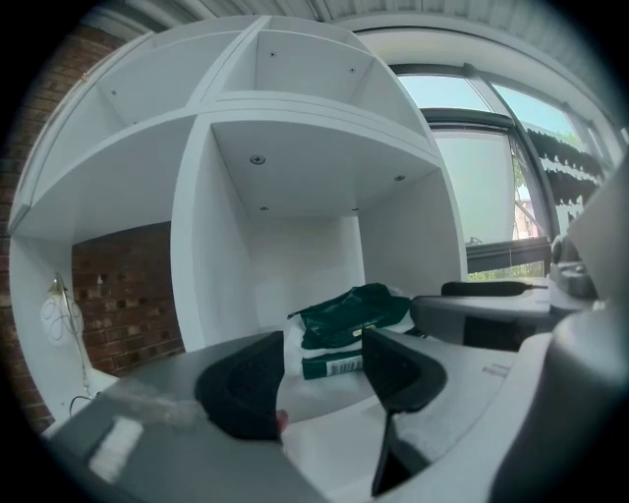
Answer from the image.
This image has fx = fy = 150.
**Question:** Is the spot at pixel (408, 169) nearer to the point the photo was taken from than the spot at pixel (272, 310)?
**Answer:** Yes

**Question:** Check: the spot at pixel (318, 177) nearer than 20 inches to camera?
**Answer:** Yes

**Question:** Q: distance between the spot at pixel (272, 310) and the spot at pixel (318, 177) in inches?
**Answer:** Just about 10.4 inches.

